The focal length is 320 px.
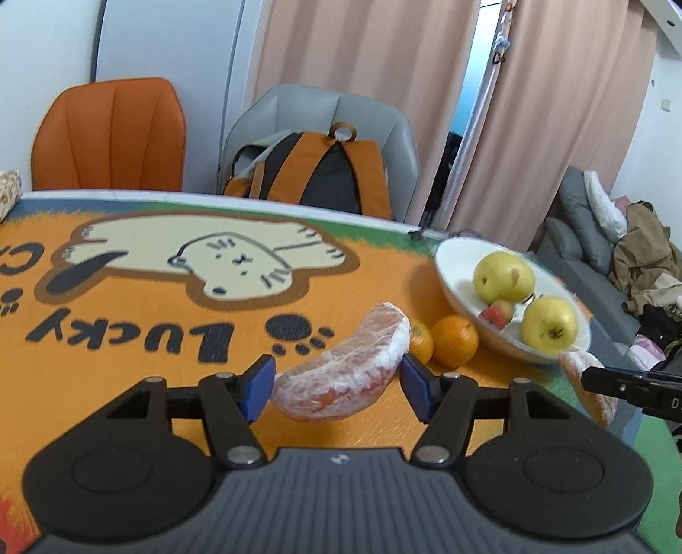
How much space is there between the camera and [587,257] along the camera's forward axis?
1570 mm

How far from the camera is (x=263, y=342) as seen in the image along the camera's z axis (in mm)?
230

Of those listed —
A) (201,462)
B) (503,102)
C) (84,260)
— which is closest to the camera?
(201,462)

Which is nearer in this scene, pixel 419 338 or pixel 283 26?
pixel 419 338

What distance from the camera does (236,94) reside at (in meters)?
0.82

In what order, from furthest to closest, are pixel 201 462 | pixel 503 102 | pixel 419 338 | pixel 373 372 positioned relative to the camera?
pixel 503 102
pixel 419 338
pixel 373 372
pixel 201 462

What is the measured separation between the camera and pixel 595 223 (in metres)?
1.54

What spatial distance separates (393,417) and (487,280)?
7.24 inches

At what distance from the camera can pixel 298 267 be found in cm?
32.1

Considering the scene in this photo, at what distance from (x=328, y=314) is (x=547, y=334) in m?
0.20

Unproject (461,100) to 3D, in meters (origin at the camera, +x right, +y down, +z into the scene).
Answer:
(0.622, -0.916, 1.402)

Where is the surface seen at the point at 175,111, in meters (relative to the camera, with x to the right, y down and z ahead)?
(-0.457, -0.463, 0.722)

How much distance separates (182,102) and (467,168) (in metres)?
1.32

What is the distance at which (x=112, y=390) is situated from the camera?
0.16m

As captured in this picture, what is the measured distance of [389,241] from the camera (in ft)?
1.36

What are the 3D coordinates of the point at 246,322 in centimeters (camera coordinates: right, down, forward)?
(-7.4, 3.5, 24.3)

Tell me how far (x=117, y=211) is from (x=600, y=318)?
1.91 meters

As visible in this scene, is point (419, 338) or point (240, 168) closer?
point (419, 338)

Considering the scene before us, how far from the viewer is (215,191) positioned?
3.157 ft

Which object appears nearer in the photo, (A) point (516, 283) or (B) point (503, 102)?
(A) point (516, 283)

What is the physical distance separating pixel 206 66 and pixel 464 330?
0.97 m

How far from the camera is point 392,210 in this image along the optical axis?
72.8cm

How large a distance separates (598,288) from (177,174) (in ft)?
6.59
